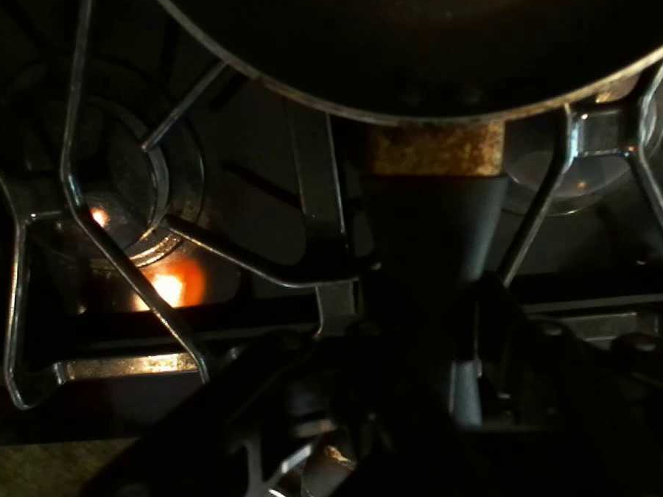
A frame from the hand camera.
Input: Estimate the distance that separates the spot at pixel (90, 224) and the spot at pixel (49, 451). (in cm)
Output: 21.7 cm
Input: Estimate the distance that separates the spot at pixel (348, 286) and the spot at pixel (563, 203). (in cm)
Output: 11.1 cm
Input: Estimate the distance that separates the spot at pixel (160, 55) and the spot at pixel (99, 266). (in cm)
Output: 11.9 cm
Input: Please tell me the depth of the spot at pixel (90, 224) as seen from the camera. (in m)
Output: 0.234 m
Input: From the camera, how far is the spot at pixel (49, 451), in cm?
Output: 36.6 cm
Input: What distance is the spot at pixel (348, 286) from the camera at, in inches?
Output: 10.5 in
